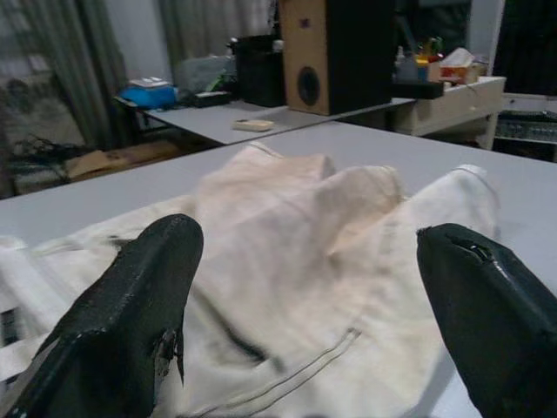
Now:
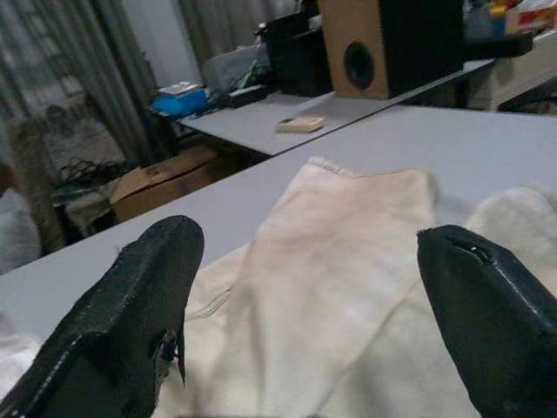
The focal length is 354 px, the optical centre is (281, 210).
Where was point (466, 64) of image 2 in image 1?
[393, 99]
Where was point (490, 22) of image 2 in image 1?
[416, 70]
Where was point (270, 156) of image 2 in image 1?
[223, 144]
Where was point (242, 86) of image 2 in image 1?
[209, 90]
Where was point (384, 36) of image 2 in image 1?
[329, 64]
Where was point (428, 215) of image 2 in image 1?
[319, 176]
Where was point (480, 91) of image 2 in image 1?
[404, 123]
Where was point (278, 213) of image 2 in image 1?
[220, 171]
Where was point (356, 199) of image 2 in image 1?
[278, 169]
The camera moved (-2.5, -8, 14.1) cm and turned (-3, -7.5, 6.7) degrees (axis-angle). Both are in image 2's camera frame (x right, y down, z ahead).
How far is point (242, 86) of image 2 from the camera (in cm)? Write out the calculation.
In image 1: (209, 90)
Lens distortion: small
Corrected for the turn = (209, 90) rotated by (3, 7.5, -6.7) degrees = (241, 78)
Parallax in y = 78 − 86 = -8 px, too small to triangulate
Estimated depth ≈ 132.3 cm
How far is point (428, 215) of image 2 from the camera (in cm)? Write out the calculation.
In image 1: (319, 176)
Lens distortion: small
Corrected for the turn = (319, 176) rotated by (3, 7.5, -6.7) degrees = (362, 149)
Parallax in x = 362 − 428 = -66 px
Pixels from centre = 362 − 281 = 81 px
Depth = (focal length × move right − pixels from centre × move ahead) ÷ parallax = (354 × (-2.5) − 81 × 14.1) ÷ (-66) = (-885 − 1142.1) ÷ (-66) = -2027.1 ÷ (-66) = 30.7 cm
